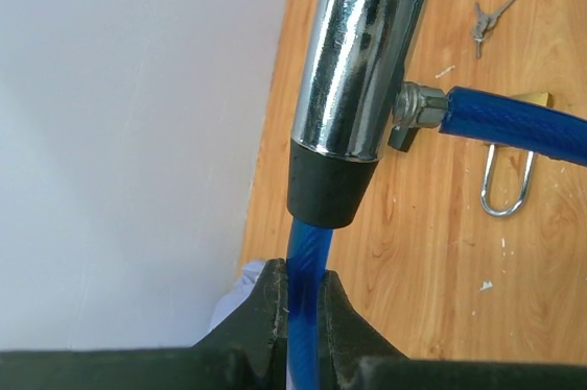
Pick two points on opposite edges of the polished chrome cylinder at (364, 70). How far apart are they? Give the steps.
True size ≈ 2.2 cm
Edge pixels: (307, 56), (401, 80)
Size in the image = √((401 - 307)² + (80 - 56)²) = 97 px
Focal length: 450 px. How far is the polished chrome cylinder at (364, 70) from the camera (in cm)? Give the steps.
Distance from the camera = focal length × true size / size in the image = 450 × 2.2 / 97 = 10.2 cm
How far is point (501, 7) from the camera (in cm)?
47.2
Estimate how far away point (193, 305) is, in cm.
74.4
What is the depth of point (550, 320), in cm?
36.1
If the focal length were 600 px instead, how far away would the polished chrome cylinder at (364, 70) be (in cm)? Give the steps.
Distance from the camera = focal length × true size / size in the image = 600 × 2.2 / 97 = 13.6 cm
